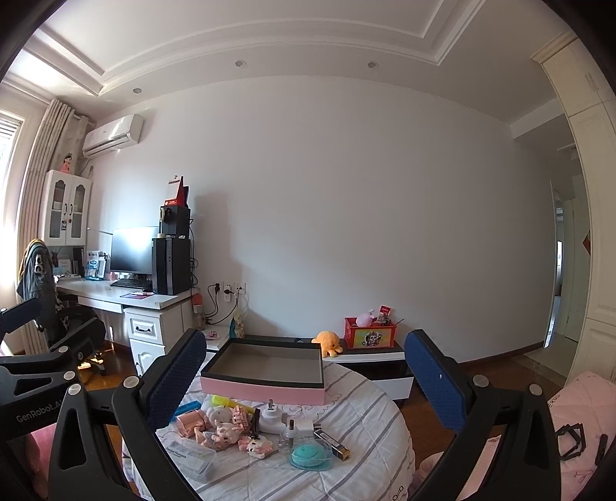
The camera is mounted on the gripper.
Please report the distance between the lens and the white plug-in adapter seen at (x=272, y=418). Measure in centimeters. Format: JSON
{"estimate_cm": 36}
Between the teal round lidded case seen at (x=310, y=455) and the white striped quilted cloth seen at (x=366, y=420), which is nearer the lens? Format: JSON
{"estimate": "teal round lidded case"}
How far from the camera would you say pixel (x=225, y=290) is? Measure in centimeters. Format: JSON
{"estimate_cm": 165}
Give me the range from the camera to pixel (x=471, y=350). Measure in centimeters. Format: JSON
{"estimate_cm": 172}
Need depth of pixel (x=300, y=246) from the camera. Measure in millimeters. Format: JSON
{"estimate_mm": 1691}
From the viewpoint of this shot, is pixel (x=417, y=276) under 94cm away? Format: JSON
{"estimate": false}
